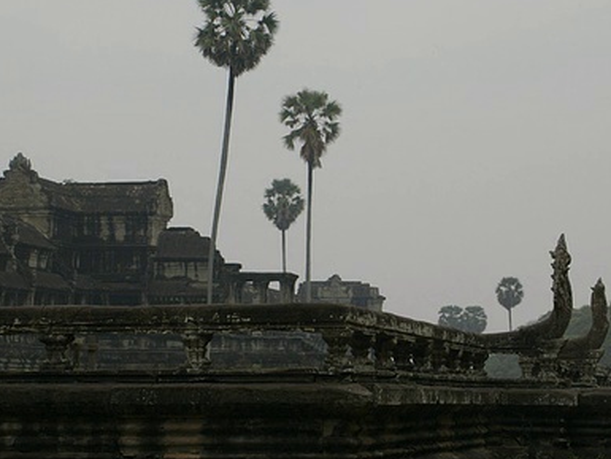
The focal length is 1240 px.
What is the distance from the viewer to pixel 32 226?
71737 millimetres

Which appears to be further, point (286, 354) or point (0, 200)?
point (0, 200)

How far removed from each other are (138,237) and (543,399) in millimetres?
58814

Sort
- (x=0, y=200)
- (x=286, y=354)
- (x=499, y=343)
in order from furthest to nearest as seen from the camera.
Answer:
(x=0, y=200), (x=286, y=354), (x=499, y=343)

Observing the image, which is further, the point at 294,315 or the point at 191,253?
the point at 191,253

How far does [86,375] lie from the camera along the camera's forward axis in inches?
436

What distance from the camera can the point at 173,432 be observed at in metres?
10.7

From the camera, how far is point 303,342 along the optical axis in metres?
67.2

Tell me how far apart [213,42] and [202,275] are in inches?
677

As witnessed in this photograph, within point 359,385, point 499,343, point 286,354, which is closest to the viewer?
point 359,385

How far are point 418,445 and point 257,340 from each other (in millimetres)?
51433

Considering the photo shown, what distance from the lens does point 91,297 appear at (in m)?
71.7

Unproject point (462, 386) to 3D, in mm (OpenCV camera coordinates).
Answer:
(1904, 1905, 15046)

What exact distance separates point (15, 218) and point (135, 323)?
60627 mm

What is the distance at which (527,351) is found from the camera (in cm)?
1857

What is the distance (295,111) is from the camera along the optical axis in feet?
254

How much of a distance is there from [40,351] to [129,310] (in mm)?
42611

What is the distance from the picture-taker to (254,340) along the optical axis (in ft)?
208

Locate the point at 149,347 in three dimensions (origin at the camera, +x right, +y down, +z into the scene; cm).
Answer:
(-773, 584, 6150)

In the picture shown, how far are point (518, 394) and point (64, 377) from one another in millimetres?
7505

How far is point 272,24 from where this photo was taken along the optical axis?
61723mm

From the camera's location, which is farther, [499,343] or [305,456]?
[499,343]

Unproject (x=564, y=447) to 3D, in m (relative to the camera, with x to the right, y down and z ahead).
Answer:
(3.47, 2.92, 16.66)
